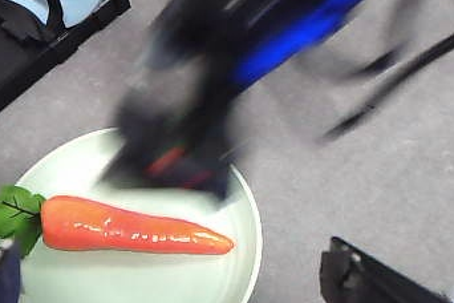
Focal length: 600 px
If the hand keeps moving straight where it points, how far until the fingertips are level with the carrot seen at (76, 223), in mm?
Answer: 269 millimetres
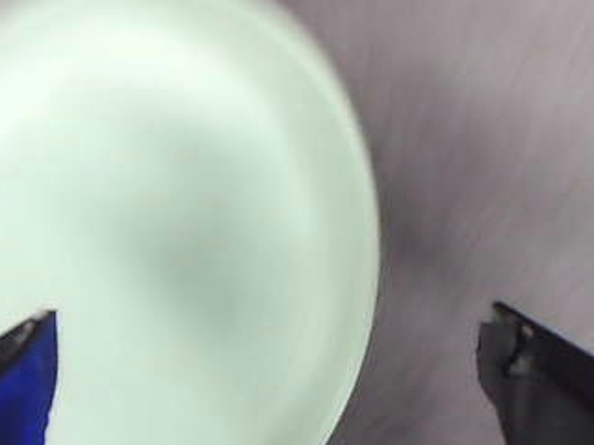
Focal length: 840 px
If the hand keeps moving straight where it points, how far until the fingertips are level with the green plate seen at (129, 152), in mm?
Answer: 165 millimetres
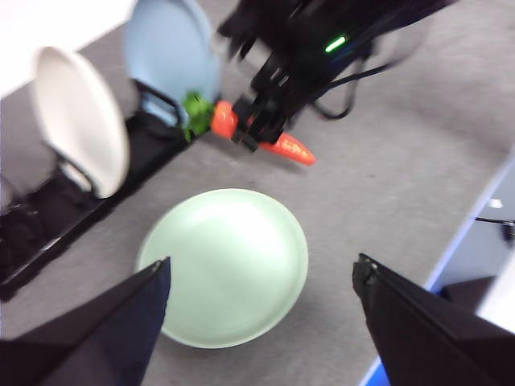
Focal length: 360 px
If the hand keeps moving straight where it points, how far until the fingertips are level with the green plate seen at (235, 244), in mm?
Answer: 294 millimetres
